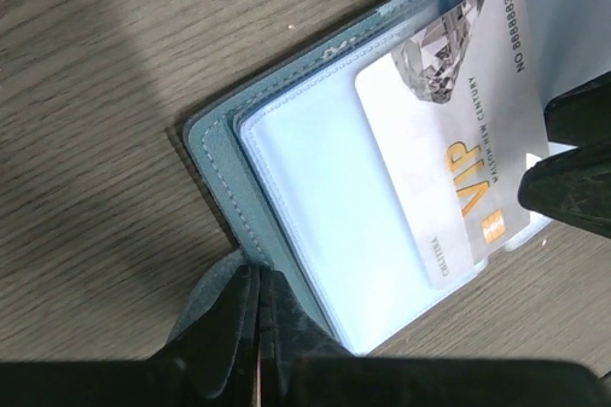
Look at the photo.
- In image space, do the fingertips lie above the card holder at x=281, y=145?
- No.
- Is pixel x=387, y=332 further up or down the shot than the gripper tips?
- Pixel x=387, y=332 is further down in the shot.
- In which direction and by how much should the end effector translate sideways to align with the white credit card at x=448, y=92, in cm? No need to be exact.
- 5 centimetres right or so.
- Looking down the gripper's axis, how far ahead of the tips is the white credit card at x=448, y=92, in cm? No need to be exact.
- Around 4 centimetres to go.
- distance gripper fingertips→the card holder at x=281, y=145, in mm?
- Distance is 41 millimetres.
